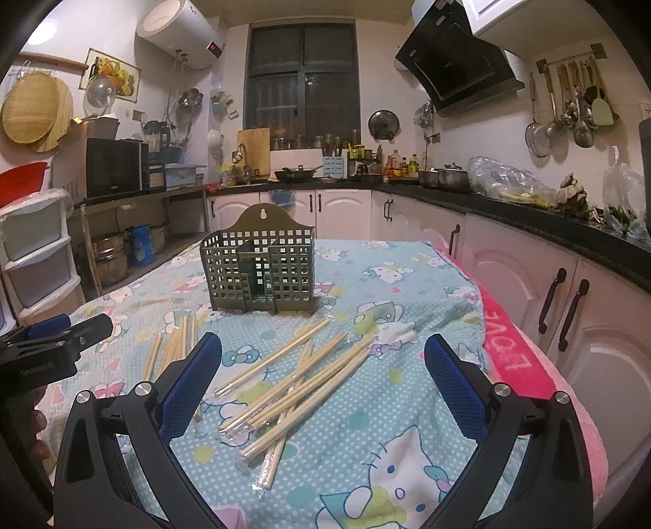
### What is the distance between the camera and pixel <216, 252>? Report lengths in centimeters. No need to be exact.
36 centimeters from the camera.

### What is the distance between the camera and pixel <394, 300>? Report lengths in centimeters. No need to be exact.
41 centimeters from the camera.

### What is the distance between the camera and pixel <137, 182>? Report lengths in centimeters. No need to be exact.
93 centimeters from the camera.

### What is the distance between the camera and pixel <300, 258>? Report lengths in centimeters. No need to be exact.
35 centimeters from the camera.

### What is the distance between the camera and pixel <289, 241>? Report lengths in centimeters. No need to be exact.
42 centimeters from the camera.

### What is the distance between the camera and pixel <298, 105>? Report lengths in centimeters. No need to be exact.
209 centimeters from the camera.

